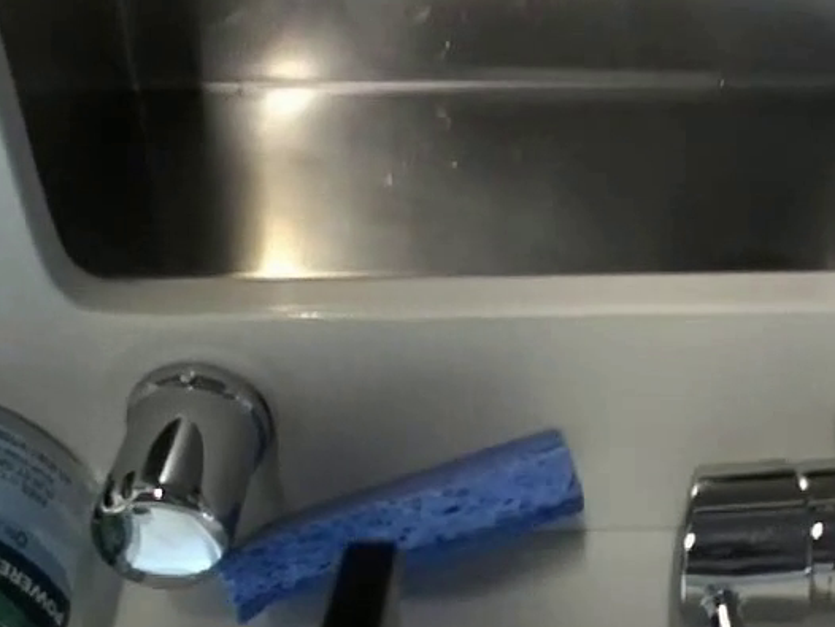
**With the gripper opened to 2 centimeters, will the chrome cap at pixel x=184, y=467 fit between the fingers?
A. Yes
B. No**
B. No

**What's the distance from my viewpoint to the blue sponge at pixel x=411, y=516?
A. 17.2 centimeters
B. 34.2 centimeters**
B. 34.2 centimeters

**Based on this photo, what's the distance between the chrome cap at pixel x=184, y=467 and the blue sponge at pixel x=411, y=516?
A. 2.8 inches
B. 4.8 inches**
A. 2.8 inches

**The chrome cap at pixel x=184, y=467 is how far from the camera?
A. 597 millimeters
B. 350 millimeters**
B. 350 millimeters

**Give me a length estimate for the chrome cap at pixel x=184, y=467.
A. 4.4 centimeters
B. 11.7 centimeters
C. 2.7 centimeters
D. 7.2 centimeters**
D. 7.2 centimeters

